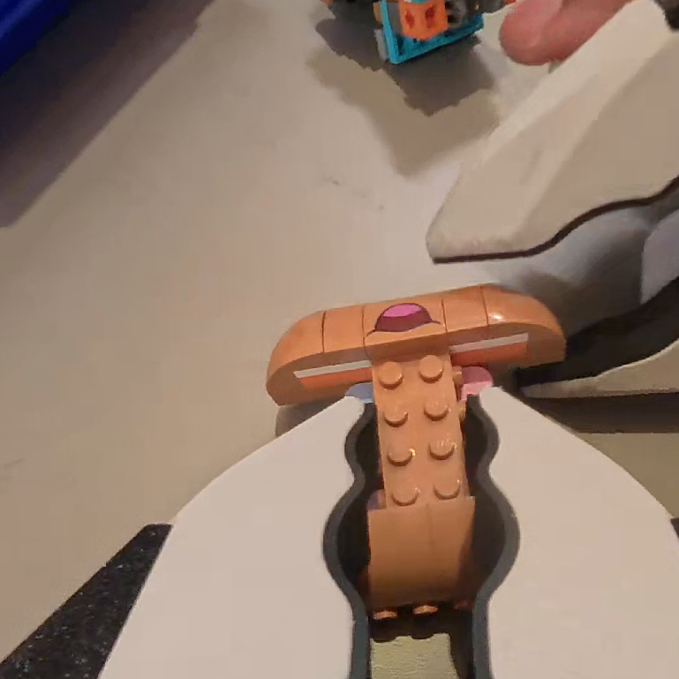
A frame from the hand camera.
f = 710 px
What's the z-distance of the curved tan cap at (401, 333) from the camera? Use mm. 140 mm.
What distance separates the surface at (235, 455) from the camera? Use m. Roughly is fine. 0.16 m.
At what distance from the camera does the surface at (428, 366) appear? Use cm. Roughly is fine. 14 cm.
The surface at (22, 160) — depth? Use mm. 208 mm.
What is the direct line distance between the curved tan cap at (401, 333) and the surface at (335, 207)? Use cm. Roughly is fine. 7 cm.
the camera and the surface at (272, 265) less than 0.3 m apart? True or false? True.
